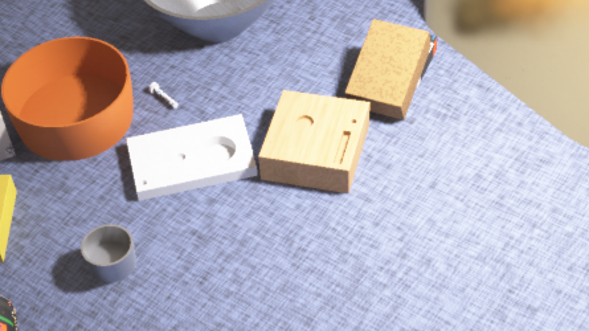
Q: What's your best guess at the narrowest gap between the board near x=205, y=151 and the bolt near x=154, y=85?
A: Roughly 38 mm
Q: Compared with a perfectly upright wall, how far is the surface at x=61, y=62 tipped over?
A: Roughly 5 degrees
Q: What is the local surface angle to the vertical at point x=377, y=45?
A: Roughly 68 degrees
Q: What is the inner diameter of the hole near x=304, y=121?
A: Roughly 18 mm
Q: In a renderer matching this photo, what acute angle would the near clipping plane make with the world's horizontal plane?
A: Roughly 42 degrees
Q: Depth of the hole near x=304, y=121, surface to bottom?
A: Roughly 5 mm
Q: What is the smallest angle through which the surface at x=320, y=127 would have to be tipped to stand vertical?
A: Roughly 89 degrees
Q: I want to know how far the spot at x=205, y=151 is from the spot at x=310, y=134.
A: Roughly 113 mm
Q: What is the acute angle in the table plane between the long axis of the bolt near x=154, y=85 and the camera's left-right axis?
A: Roughly 48 degrees
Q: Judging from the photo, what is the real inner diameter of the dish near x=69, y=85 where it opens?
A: Roughly 128 mm
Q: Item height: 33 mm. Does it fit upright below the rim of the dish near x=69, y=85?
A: Yes
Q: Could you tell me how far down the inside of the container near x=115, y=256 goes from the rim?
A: Roughly 22 mm
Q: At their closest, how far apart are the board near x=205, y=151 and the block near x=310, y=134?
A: Roughly 4 mm
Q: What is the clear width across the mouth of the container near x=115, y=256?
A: Roughly 45 mm
